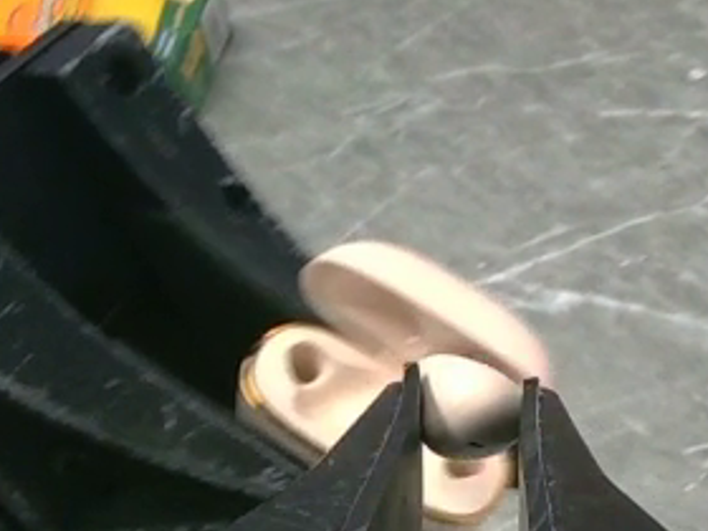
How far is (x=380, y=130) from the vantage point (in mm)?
578

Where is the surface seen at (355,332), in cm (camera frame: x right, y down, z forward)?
(0.1, 1.3, 19.6)

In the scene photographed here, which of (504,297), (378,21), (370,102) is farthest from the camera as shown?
(378,21)

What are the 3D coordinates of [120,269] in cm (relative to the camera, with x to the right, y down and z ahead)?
(-4.8, 0.1, 21.6)

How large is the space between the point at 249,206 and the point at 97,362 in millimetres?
46

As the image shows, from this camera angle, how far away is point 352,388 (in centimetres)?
18.9

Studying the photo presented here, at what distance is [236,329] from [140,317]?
21 mm

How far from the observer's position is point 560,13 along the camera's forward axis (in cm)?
61.7

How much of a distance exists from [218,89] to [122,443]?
0.455m

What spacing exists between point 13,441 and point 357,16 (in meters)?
0.486

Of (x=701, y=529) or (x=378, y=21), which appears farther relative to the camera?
(x=378, y=21)

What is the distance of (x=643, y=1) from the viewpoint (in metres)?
0.616

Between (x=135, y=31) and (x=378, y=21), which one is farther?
(x=378, y=21)

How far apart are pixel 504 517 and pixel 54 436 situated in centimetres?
28.7

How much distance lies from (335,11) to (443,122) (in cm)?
11.7

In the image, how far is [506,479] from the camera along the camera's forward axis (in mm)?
185

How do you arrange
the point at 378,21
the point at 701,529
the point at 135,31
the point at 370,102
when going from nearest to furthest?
the point at 135,31 < the point at 701,529 < the point at 370,102 < the point at 378,21

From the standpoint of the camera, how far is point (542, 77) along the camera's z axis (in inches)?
23.17

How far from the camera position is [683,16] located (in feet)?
1.984

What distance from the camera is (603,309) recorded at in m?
0.493

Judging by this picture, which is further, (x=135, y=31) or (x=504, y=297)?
(x=504, y=297)

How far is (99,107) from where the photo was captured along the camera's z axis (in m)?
0.193

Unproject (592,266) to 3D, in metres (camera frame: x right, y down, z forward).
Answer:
(0.125, 0.001, 0.508)
